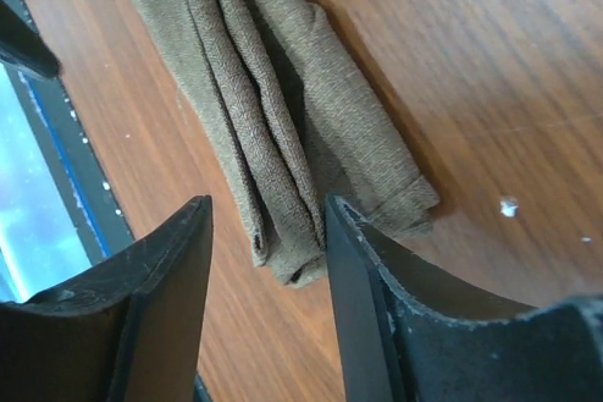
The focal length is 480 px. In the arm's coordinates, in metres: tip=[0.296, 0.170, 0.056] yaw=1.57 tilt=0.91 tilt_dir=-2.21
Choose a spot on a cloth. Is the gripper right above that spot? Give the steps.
Cloth: at (300, 131)
Going straight down, the gripper lands at: (331, 175)
Error right in the image ≈ -0.017 m
Error up in the image ≈ 0.012 m
Image right, in the arm's axes = (cos(yaw), sin(yaw)) = (cos(1.57), sin(1.57)) = (0.001, 1.000)
Image up, in the arm's axes = (-sin(yaw), cos(yaw)) = (-1.000, 0.001)
Move = error right * image right + error up * image up = -0.017 * (0.001, 1.000) + 0.012 * (-1.000, 0.001) = (-0.012, -0.017) m
Target = tip + move = (0.296, 0.170) + (-0.012, -0.017) = (0.284, 0.153) m
Distance to move = sqrt((-0.012)^2 + (-0.017)^2) = 0.021 m
Lined up (within 0.02 m)? 0.021 >= 0.02, so no
